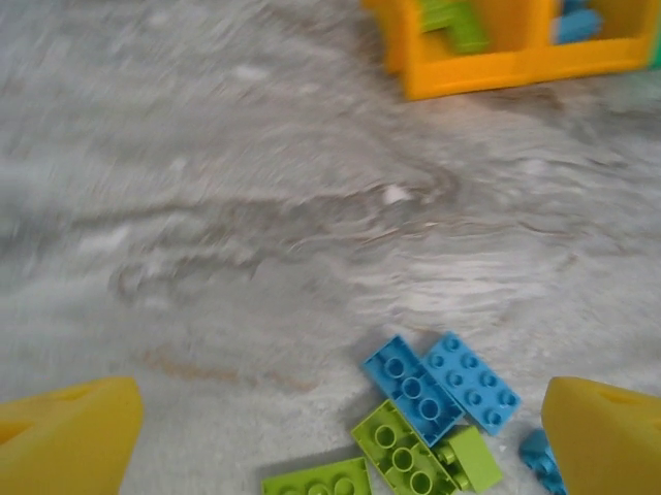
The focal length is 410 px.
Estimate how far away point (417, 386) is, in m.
0.257
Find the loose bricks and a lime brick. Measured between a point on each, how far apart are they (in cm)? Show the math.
Loose bricks: at (423, 423), depth ~ 25.1 cm
Lime brick: at (401, 454), depth ~ 24.4 cm
Offset in the image plane ~ 2.2 cm
Depth offset = 25.1 - 24.4 = 0.7 cm
Total distance = sqrt(offset in the image plane**2 + depth offset**2) = sqrt(2.2**2 + 0.7**2) = 2.3 cm
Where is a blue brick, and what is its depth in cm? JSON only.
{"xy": [410, 385], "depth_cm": 26.0}
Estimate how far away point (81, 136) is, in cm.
33.2
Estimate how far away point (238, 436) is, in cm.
25.5
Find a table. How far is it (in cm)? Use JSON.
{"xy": [258, 205], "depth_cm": 32.1}
